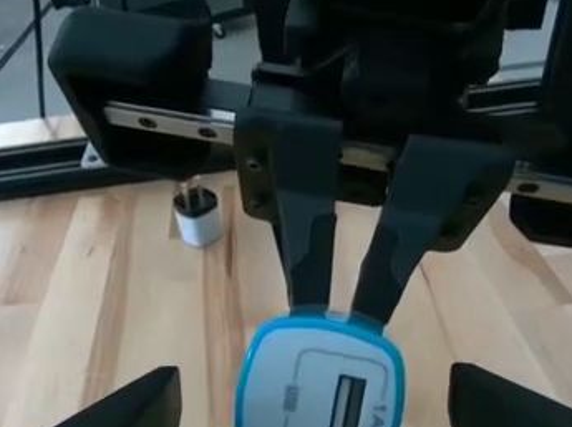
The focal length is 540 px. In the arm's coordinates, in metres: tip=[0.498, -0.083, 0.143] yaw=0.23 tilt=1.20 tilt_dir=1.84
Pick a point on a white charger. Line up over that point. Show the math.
White charger: at (320, 384)
Going straight down, the gripper lands at: (318, 384)
Gap right in the image ≈ 0.001 m
Gap up in the image ≈ -0.010 m
Image right, in the arm's axes = (cos(yaw), sin(yaw)) = (cos(0.23), sin(0.23)) = (0.974, 0.228)
Image up, in the arm's axes = (-sin(yaw), cos(yaw)) = (-0.228, 0.974)
Move = gap right × image right + gap up × image up = 0.001 × (0.974, 0.228) + (-0.010) × (-0.228, 0.974) = (0.003, -0.010) m
Target = tip + move = (0.498, -0.083) + (0.003, -0.010) = (0.501, -0.093) m
Distance to move = √(0.003² + (-0.010)²) = 0.010 m
Lined up already (within 0.02 m)? 0.010 < 0.02, so yes
